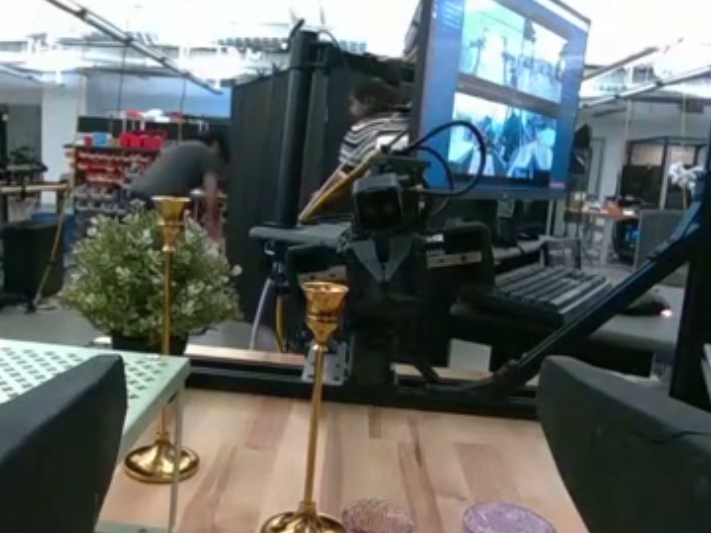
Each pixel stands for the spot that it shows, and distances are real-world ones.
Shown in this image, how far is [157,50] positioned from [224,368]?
14.530ft

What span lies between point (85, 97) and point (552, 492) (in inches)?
190.70

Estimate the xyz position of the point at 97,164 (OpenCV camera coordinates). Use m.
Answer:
(-1.524, -0.601, 3.624)

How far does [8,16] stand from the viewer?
170.09 inches

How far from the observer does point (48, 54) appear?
442.5 centimetres

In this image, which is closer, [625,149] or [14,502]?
[14,502]

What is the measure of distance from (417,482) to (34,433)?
1.412 ft

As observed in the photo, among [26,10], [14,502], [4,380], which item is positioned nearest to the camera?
[14,502]

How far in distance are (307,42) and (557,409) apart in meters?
1.13

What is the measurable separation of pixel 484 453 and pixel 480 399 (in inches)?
4.72

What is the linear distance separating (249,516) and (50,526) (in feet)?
1.18

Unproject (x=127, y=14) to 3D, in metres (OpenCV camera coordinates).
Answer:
(-1.645, -1.814, 4.436)

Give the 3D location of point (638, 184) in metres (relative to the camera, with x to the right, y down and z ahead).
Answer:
(1.896, -0.554, 4.583)

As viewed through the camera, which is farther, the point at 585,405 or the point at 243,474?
the point at 243,474

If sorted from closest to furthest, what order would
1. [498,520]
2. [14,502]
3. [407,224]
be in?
[14,502] < [498,520] < [407,224]

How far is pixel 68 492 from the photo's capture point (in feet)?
0.26

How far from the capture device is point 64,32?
4.41 m

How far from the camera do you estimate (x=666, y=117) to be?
4.59 meters

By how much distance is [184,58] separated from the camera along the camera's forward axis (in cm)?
459.3

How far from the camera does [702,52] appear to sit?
4.53 meters

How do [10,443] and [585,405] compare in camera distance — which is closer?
[10,443]

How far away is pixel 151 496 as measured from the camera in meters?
0.42

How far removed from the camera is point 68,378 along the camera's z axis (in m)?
0.09
